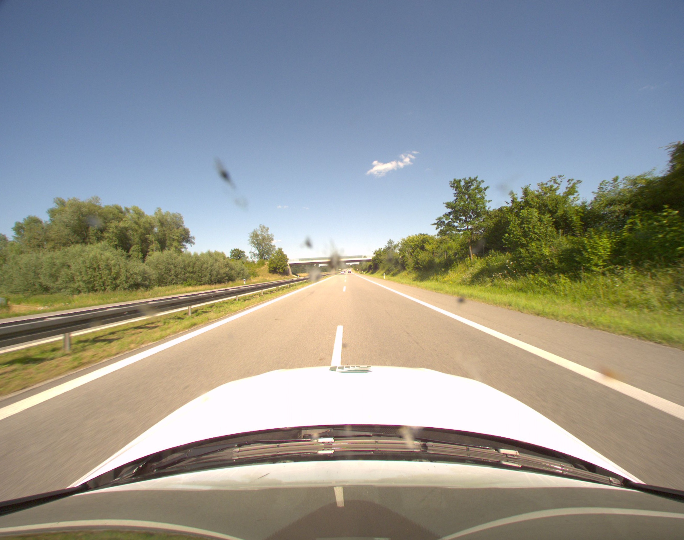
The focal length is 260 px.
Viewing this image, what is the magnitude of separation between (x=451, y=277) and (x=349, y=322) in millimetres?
20901

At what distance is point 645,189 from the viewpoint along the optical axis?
10.8 metres

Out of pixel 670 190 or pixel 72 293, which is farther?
pixel 72 293

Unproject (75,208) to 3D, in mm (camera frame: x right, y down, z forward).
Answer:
(-65051, -14272, 61470)

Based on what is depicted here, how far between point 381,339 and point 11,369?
21.0 feet

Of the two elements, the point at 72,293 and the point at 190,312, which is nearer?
the point at 190,312

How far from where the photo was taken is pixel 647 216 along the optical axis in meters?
10.1

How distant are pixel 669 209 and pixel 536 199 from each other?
8126 millimetres

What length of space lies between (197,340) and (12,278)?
73.1 metres

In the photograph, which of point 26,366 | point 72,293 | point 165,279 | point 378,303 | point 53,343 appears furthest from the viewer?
point 165,279

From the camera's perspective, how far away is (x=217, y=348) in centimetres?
511

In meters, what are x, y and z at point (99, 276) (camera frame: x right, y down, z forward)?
(-36.53, 1.18, 37.72)

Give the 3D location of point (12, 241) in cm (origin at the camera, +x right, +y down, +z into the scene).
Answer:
(-7554, -610, 5780)

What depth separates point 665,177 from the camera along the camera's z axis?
33.9 feet

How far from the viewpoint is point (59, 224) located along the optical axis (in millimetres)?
60276

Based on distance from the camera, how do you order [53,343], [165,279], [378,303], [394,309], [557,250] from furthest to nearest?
[165,279] → [557,250] → [378,303] → [394,309] → [53,343]

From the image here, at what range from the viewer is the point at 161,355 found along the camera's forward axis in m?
4.78

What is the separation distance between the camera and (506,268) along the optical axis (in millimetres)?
18518

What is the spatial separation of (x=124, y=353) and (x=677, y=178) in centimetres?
1837

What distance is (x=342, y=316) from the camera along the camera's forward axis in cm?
847

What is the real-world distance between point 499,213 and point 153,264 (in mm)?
59574

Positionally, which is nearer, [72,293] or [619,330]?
[619,330]

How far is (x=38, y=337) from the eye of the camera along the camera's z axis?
4386mm
